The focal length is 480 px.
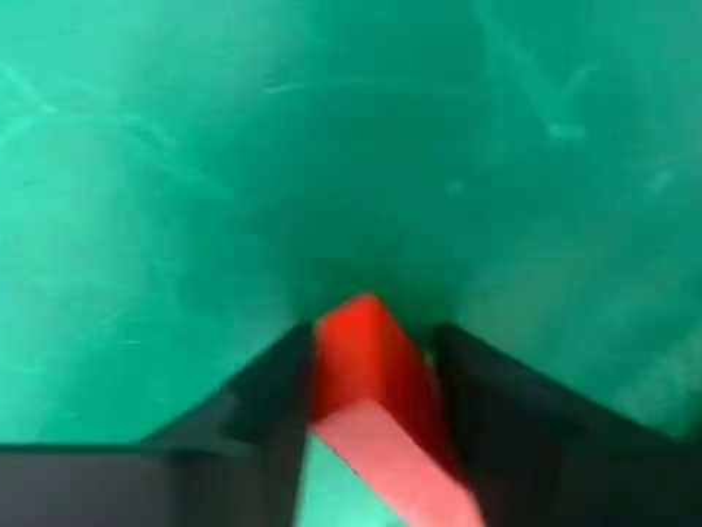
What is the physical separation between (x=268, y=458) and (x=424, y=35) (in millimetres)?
71

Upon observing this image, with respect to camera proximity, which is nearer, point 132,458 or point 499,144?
point 132,458

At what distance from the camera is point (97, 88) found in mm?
83

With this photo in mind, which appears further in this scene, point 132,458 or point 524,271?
point 524,271

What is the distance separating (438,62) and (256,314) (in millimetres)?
64

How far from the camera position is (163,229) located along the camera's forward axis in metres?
0.097

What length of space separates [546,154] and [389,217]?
32 mm

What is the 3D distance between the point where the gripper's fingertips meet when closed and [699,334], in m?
0.075

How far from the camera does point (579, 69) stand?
0.084 metres

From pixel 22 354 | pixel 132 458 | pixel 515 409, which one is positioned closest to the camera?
pixel 132 458

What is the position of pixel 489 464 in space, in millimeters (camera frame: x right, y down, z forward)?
(22, 33, 78)

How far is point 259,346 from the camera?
0.364 ft

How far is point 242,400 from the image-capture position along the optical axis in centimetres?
6.8

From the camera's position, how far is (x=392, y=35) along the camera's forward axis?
80 mm

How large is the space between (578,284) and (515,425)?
0.157ft

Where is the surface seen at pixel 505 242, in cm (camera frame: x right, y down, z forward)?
(3.2, -0.4, 9.9)

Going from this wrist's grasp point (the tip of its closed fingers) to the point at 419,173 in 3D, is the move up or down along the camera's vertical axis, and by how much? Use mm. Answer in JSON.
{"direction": "up", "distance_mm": 37}

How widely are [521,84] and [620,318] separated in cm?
5.9

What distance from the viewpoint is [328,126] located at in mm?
87

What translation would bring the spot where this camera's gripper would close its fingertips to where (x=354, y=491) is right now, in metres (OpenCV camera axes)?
(-0.005, 0.046, 0.026)

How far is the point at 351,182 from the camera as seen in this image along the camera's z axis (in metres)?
0.093

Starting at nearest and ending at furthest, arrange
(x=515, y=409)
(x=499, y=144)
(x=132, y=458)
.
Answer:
(x=132, y=458) < (x=515, y=409) < (x=499, y=144)

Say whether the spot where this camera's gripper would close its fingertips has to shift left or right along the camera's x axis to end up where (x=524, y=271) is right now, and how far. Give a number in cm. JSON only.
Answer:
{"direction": "right", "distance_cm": 3.1}

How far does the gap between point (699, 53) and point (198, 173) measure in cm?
9.1

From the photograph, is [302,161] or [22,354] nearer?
[302,161]

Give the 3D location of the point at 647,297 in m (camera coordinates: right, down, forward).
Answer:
(0.065, 0.008, 0.106)

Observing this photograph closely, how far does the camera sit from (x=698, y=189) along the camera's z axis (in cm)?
9.4
